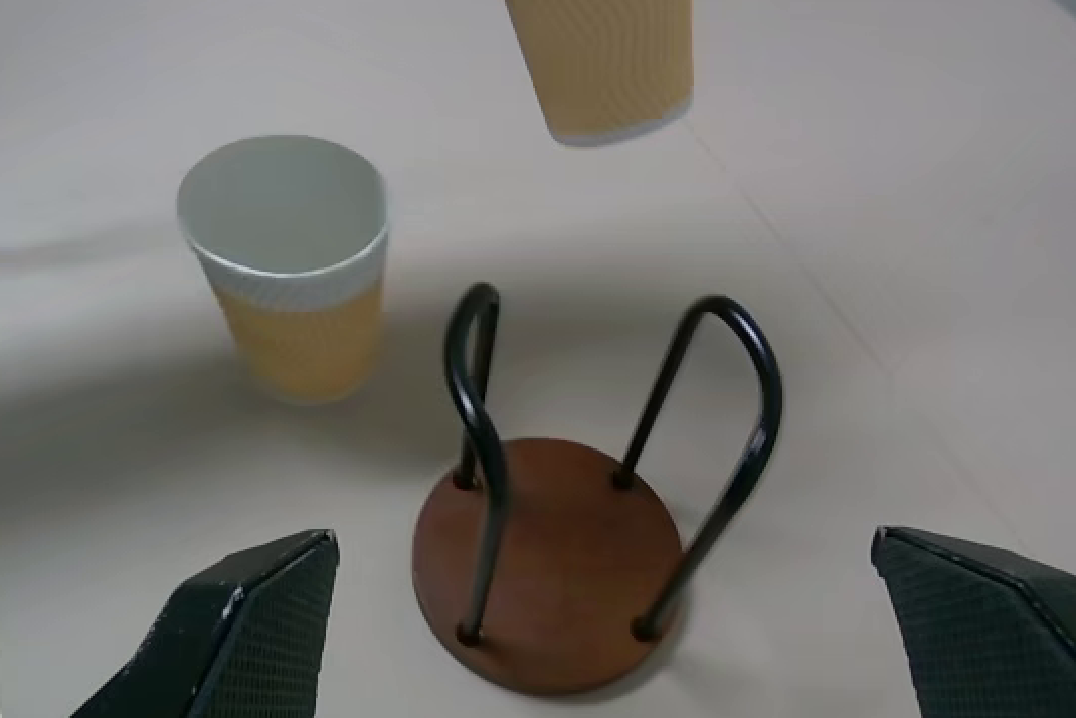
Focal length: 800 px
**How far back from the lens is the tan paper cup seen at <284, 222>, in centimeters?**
30.8 centimeters.

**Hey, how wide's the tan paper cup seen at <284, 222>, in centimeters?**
6.0 centimeters.

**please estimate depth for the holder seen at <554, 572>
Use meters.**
0.300 meters.

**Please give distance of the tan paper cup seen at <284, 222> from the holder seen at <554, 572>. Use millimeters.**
171 millimeters.

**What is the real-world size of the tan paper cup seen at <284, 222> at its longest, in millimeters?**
100 millimeters.

